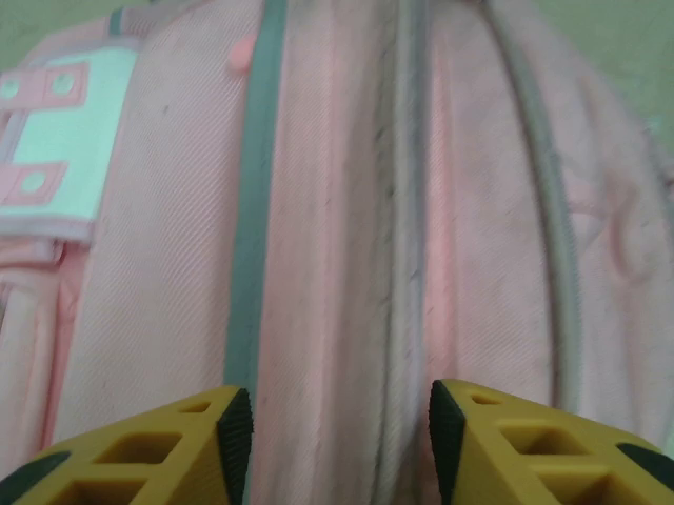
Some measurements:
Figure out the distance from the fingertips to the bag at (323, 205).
0.059 metres
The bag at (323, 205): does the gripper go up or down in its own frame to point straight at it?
up
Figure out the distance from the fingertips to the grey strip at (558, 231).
0.080 metres
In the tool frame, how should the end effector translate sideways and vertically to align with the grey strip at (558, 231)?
right: 0.064 metres / up: 0.025 metres
